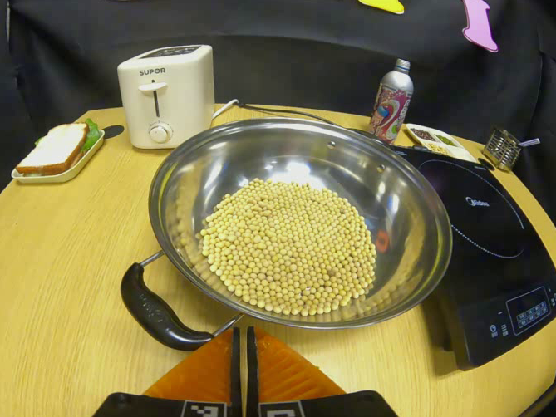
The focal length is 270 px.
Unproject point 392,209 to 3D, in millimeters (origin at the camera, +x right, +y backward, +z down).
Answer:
(125, -270, 0)

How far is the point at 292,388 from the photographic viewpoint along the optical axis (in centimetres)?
8.0

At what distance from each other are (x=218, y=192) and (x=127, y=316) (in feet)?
0.55

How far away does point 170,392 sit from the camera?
7.1 cm

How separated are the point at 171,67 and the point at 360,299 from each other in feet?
1.18

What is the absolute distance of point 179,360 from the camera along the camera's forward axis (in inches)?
6.24

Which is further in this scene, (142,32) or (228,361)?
(142,32)

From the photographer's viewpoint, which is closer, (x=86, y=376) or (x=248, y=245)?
(x=86, y=376)

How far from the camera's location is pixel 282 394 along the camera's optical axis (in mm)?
75

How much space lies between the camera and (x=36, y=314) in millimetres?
150

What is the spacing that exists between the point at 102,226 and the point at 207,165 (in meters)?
0.14

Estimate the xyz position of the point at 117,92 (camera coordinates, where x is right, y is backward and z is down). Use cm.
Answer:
(-38.8, -51.6, -33.9)

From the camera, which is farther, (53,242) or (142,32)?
(142,32)

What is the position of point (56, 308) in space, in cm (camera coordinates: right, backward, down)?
(-20.1, -16.3, 10.3)

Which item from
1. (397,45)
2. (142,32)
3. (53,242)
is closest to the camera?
(53,242)

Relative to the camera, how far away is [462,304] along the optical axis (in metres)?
0.17

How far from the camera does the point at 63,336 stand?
5.71 inches

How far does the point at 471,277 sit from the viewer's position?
19.4cm

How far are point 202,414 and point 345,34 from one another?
0.76m

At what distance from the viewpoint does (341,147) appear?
12.16 inches

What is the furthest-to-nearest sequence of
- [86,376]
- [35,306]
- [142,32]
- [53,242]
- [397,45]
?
1. [397,45]
2. [142,32]
3. [53,242]
4. [35,306]
5. [86,376]

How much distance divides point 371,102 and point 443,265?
63.8cm

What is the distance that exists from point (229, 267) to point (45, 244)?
0.713 ft
